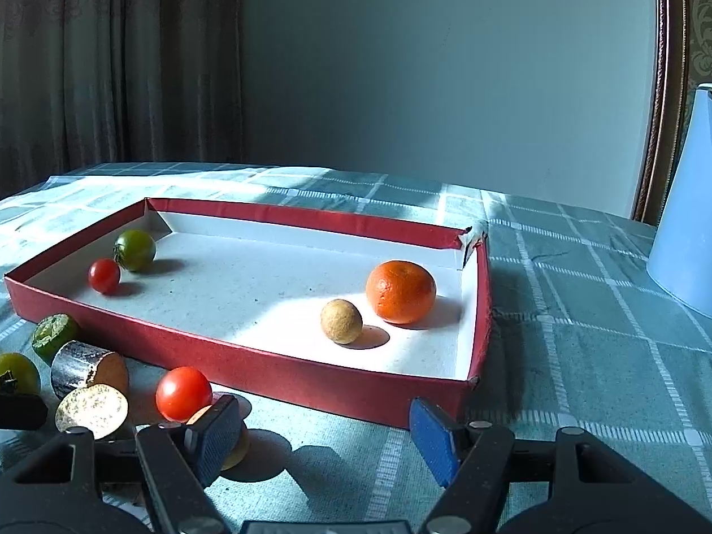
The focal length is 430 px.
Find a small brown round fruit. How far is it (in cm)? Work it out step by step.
Position in the image: (341, 320)
Edge pixels: (341, 299), (341, 344)
Size in the image = 344 - 299 = 45 px
Real size ≈ 2.6 cm
Distance from the camera = focal length × real size / size in the image = 430 × 2.6 / 45 = 24.8 cm
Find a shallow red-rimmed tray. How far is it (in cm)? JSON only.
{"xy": [237, 284], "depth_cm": 30.7}
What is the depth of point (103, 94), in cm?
86.4
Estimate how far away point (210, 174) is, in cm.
61.3
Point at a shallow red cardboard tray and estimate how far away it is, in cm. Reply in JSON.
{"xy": [337, 389], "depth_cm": 18.7}
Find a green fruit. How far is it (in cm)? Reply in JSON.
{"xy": [133, 248], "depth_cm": 30.8}
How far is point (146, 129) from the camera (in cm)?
101.1
